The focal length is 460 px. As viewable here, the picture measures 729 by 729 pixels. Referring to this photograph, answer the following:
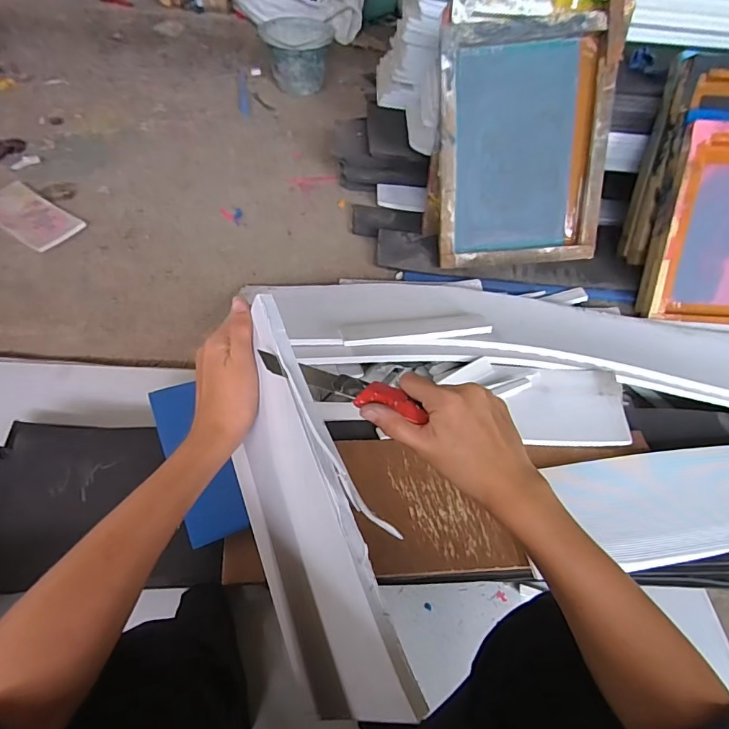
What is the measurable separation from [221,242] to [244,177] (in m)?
0.296

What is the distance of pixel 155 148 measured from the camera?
144.6 cm

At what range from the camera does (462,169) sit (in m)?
1.135

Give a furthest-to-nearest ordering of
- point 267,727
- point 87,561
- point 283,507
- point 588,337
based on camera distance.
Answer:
point 588,337, point 267,727, point 283,507, point 87,561

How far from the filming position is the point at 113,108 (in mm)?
1569

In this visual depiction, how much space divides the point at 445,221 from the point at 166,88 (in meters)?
1.187

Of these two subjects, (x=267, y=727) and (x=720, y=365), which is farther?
(x=720, y=365)

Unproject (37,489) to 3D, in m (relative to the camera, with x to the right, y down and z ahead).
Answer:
(-0.482, 0.188, 0.646)

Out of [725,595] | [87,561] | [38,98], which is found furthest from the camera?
[38,98]

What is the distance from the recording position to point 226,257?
1.171 m

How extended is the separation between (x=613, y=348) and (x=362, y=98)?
1.179 metres

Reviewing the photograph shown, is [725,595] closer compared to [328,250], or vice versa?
[725,595]

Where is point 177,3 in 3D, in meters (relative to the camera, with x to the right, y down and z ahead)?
(-0.761, -1.426, 2.084)

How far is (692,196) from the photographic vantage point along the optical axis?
1.050 m

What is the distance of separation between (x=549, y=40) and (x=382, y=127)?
454 millimetres

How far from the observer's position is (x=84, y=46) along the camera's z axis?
1.852 meters

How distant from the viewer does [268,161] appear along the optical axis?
4.758 feet

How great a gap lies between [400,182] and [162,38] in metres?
1.240

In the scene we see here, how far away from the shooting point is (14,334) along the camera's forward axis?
97.5 centimetres

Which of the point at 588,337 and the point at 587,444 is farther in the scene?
the point at 588,337

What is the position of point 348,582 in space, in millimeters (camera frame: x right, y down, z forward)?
(-9, 131, 256)

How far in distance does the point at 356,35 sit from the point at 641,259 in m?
1.470

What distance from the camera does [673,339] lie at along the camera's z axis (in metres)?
1.096
